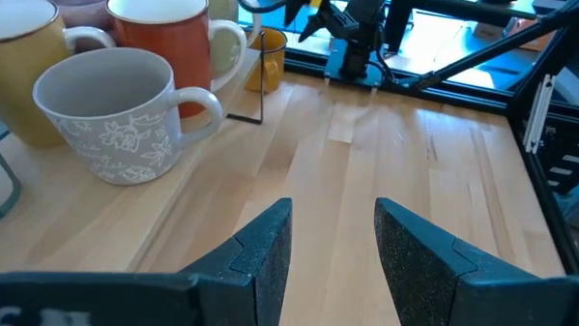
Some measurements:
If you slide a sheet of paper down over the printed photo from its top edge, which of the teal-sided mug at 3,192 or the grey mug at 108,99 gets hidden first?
the grey mug

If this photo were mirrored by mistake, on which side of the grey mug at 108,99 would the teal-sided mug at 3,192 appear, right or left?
right

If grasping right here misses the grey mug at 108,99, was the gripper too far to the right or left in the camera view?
right

